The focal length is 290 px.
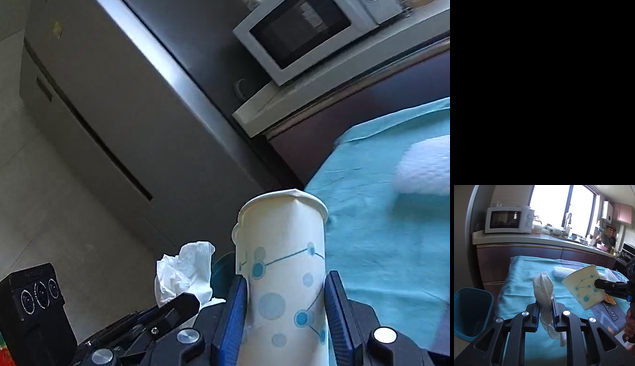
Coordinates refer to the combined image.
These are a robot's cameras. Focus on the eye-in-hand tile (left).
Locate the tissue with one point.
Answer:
(183, 272)

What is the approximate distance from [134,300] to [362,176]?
137.4 cm

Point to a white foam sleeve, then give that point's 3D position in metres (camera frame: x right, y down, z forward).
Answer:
(442,164), at (0.170, -0.019, 0.183)

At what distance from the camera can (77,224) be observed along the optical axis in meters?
1.325

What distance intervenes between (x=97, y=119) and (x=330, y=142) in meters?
0.795

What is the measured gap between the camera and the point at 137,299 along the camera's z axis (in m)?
1.370

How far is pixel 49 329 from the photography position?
6.29 inches

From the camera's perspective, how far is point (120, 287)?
1343mm

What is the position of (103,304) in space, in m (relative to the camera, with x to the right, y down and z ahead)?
(-0.633, 0.572, 1.266)

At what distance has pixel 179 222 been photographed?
112.5 cm

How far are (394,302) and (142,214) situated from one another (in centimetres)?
118.8

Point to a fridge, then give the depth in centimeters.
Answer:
(117, 65), 74.8 centimeters

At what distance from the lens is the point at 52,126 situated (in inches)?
47.20

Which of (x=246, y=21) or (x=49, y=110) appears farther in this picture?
(x=49, y=110)

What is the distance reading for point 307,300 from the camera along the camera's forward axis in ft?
0.333

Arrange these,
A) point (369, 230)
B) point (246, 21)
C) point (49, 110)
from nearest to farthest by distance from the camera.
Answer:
point (369, 230) < point (246, 21) < point (49, 110)

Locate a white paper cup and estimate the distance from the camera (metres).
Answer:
(282,262), 0.108 metres

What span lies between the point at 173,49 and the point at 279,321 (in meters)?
0.792

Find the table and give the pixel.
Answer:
(376, 244)

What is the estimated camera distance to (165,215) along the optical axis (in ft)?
3.737

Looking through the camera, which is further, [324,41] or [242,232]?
[324,41]

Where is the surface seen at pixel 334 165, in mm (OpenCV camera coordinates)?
(147, -24, 372)
